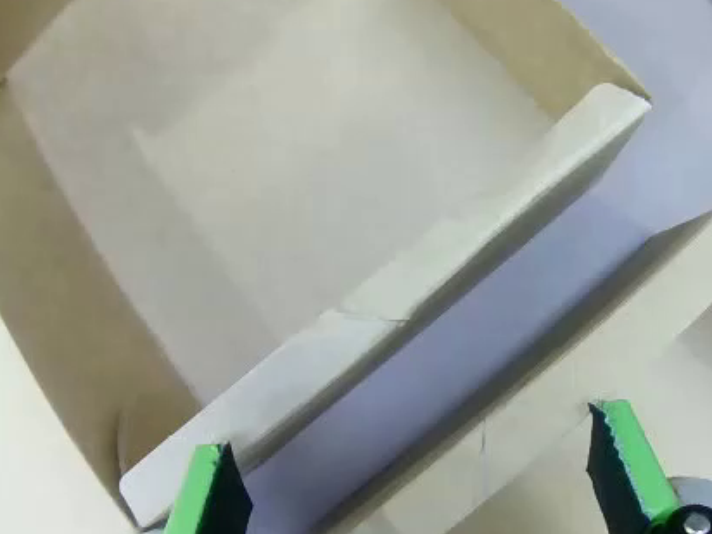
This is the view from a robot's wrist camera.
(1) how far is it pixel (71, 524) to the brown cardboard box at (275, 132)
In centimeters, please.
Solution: ~16.8 cm
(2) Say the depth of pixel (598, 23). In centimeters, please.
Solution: 23.1 cm.
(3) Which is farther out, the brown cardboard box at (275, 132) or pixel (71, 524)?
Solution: The brown cardboard box at (275, 132) is the more distant one.
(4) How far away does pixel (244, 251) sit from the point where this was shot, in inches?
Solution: Roughly 9.9 in from the viewpoint.
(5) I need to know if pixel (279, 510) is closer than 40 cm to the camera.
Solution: yes
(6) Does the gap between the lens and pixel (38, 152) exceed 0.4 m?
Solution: no
